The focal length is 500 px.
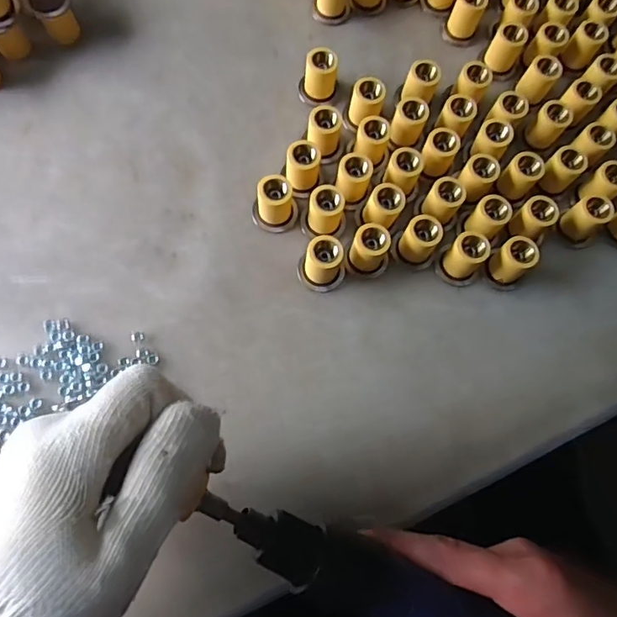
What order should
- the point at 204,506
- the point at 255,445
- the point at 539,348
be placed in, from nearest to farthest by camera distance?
the point at 204,506, the point at 255,445, the point at 539,348

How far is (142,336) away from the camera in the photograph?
310 mm

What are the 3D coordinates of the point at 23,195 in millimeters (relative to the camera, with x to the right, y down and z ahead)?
(-189, -75, 335)

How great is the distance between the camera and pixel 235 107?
0.36 metres

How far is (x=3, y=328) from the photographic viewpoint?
31.0cm

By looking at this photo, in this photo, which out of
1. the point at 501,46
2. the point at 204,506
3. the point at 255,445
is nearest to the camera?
the point at 204,506

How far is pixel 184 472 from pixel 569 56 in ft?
1.34

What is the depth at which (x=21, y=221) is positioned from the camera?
330mm

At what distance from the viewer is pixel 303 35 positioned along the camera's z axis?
382mm

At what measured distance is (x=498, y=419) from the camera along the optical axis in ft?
1.04

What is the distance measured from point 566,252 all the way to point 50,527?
1.118 ft

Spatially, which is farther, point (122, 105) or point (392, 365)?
point (122, 105)

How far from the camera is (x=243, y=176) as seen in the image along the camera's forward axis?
1.141 ft

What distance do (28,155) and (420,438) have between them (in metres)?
0.32

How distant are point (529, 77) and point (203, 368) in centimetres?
31.2

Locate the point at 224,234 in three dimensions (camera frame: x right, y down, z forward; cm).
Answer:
(-5.6, -4.9, 33.5)

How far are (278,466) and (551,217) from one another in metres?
0.23

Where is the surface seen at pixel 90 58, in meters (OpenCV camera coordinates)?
(-0.162, -0.186, 0.370)

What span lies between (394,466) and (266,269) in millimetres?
146

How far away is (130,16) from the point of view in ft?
1.24

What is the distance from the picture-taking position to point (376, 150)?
1.095 feet
